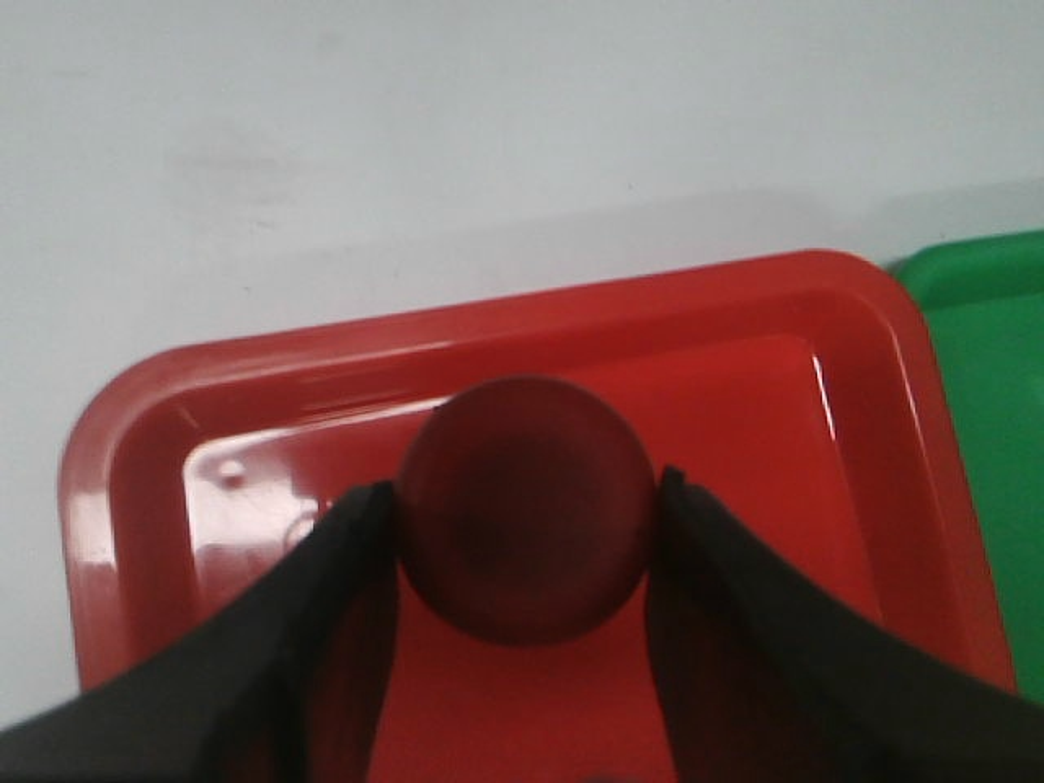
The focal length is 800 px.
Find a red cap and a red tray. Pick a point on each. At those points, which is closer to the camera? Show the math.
Red cap: at (526, 508), depth ≈ 11.2 cm
Red tray: at (783, 294), depth ≈ 26.4 cm
Compare the depths: 11.2 < 26.4
Closer: red cap
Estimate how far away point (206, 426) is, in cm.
23.9
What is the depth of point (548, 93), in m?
0.292
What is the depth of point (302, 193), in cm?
26.8
